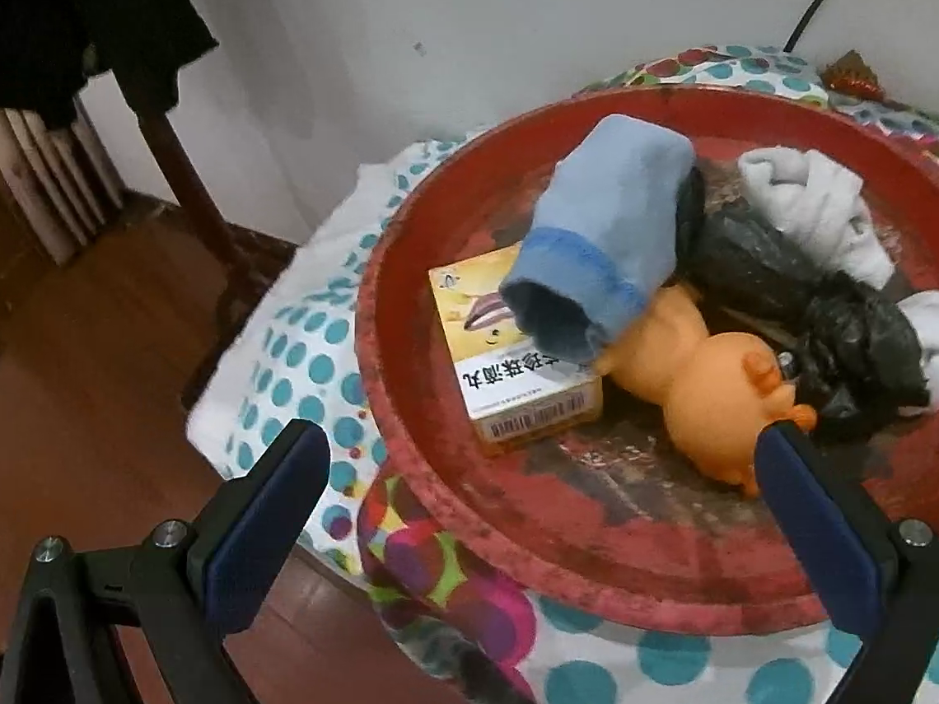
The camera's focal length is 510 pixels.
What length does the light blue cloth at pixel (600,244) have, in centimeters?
Probably 10 centimeters.

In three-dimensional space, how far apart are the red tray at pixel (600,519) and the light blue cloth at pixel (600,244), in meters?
About 0.10 meters, straight-line.

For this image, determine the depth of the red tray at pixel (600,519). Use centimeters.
About 17 centimeters from the camera.

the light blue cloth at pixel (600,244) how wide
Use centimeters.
I'd say 5 centimeters.

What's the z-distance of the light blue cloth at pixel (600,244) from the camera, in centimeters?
The depth is 15 centimeters.

